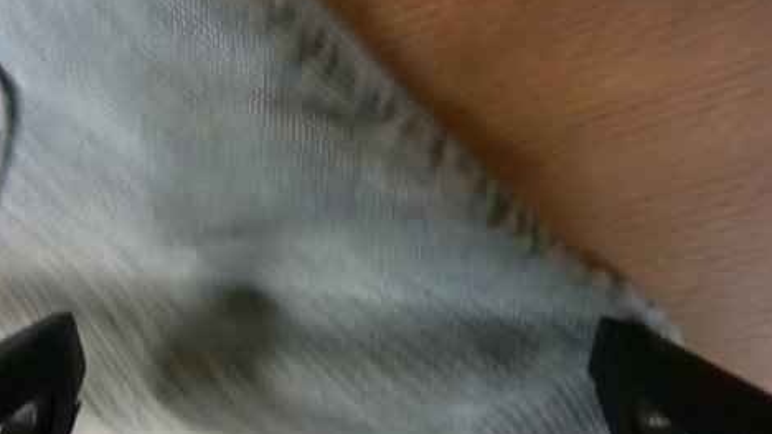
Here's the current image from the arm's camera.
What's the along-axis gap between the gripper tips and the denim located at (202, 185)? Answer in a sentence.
The remaining forward travel before the fingers are even with the denim located at (202, 185) is 25 millimetres.
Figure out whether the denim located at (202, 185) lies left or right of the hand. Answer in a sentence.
Measured against the claw, the denim located at (202, 185) lies left.
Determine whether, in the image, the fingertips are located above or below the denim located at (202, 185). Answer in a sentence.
In the image, the fingertips are below the denim located at (202, 185).
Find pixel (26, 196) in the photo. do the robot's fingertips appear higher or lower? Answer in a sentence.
In the photo, the robot's fingertips appear lower than pixel (26, 196).
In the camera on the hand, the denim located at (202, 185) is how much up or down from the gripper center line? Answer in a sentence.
In the gripper's frame, the denim located at (202, 185) sits relative to its pointing line, up or down, at 18 millimetres up.
